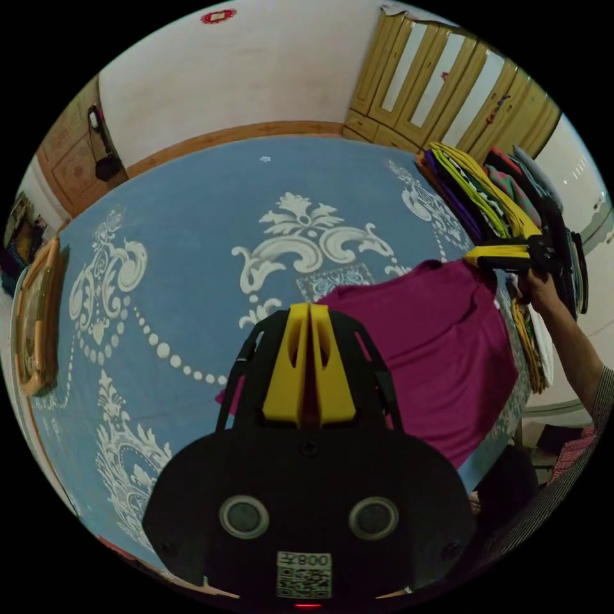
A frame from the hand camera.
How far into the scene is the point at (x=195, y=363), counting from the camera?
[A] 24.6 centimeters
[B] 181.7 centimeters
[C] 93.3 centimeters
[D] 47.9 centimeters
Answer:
A
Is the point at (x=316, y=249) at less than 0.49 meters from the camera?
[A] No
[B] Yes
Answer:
B
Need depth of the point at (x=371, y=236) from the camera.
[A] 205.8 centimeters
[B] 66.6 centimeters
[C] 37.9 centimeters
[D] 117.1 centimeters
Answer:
C
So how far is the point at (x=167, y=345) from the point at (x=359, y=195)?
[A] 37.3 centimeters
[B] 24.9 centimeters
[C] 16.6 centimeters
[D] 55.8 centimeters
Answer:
D
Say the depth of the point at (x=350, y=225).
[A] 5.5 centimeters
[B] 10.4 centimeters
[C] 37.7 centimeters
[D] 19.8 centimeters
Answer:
C
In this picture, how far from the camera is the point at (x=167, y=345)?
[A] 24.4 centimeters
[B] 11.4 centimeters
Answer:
A
